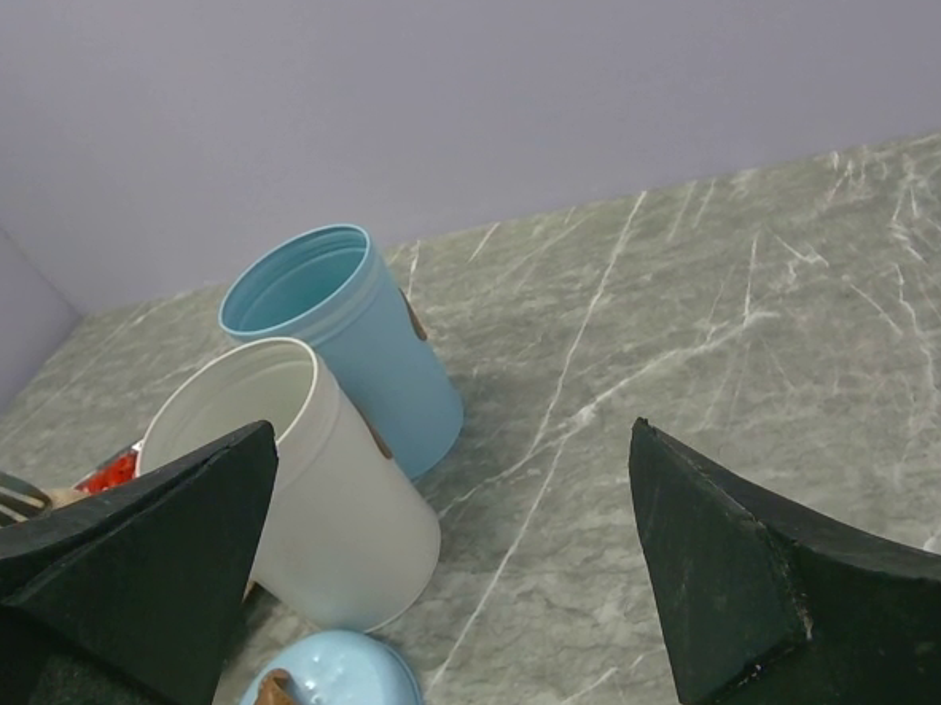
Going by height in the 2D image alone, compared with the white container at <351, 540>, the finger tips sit higher.
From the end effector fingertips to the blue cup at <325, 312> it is 229 millimeters.
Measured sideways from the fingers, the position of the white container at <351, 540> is 59 millimeters left.
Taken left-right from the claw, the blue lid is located 55 millimeters left.
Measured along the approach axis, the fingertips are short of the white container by 58 millimeters.
